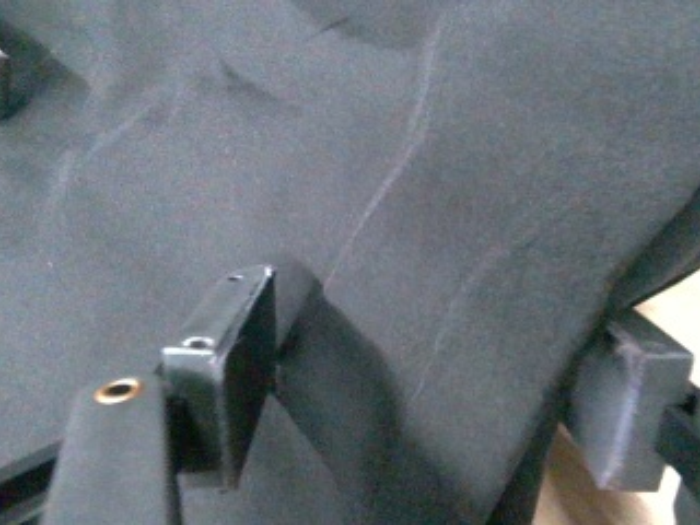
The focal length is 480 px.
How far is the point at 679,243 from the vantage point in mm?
69

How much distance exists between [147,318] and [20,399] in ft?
0.124

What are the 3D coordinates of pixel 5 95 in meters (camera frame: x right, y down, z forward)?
(-0.114, -0.055, 0.157)

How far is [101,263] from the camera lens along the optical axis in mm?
127

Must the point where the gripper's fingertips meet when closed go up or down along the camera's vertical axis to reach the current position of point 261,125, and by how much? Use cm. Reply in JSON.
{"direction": "up", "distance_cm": 4.4}

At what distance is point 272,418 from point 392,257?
0.129ft

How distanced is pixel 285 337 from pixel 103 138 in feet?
0.321

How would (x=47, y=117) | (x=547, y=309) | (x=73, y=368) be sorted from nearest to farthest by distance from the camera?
(x=547, y=309) → (x=73, y=368) → (x=47, y=117)

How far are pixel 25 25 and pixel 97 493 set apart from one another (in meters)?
0.193

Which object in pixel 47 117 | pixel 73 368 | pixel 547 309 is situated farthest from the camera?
pixel 47 117

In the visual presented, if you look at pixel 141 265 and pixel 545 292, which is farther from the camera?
pixel 141 265

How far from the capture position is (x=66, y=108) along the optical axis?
6.46 inches

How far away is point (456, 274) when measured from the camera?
80 millimetres

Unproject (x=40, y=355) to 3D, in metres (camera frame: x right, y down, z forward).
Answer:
(-0.079, 0.024, 0.121)

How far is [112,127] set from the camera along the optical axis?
14.8 centimetres

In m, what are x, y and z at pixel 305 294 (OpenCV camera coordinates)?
(-0.009, 0.006, 0.096)

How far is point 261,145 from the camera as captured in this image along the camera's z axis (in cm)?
12.8

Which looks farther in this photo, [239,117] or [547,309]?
[239,117]

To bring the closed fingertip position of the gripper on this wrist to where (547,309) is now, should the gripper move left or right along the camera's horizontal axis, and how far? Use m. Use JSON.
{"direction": "right", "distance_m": 0.020}

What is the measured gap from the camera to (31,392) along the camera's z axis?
116 mm

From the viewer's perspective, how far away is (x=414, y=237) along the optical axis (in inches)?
3.33

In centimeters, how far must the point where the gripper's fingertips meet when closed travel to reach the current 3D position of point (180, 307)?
5.1

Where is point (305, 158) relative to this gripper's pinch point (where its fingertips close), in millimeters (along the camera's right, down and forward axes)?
(-22, -33, 11)

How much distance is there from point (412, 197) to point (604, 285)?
0.034m

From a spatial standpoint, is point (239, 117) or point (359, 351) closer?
point (359, 351)

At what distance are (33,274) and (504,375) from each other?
5.19 inches

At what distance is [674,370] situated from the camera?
0.205 feet
